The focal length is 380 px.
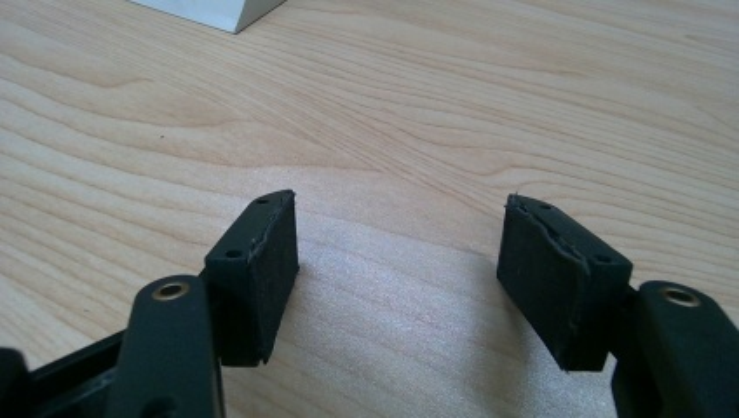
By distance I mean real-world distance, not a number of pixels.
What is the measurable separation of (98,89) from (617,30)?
0.243 m

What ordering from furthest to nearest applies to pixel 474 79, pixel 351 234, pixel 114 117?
pixel 474 79 > pixel 114 117 > pixel 351 234

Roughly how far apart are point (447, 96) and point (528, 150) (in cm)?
4.0

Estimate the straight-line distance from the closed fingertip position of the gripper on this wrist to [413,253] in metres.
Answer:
0.008

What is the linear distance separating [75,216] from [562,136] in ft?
0.546

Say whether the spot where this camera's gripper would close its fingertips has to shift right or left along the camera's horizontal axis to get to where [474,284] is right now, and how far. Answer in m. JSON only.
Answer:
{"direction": "right", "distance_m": 0.020}

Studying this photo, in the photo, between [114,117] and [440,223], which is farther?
[114,117]

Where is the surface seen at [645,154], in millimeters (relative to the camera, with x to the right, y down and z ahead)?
(101, -20, 137)

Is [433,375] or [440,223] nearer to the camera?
[433,375]

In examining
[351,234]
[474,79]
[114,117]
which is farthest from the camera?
[474,79]

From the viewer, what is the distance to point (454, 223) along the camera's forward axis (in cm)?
11.6

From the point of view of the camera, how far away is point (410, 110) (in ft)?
0.489

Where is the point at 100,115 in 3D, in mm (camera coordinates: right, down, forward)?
(-102, -35, 143)

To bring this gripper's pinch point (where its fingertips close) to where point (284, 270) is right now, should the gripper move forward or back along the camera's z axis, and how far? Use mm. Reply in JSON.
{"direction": "back", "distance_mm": 29}

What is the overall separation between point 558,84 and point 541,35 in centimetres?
4.1

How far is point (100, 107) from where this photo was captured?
0.147 metres

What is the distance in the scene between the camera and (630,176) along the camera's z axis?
5.11 inches

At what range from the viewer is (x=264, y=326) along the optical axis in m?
0.068

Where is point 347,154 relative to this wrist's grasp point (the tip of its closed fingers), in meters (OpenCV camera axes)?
(-0.016, -0.026, 0.021)

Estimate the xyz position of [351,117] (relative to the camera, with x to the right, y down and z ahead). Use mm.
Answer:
(-7, -35, 145)

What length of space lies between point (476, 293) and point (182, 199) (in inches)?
3.69

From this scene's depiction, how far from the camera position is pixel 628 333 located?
64 millimetres

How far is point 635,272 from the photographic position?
0.108 meters

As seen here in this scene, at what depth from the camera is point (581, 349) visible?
6.9cm

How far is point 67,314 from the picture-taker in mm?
96

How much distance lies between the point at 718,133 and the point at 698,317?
0.424 ft

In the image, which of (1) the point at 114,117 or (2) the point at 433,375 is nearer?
(2) the point at 433,375
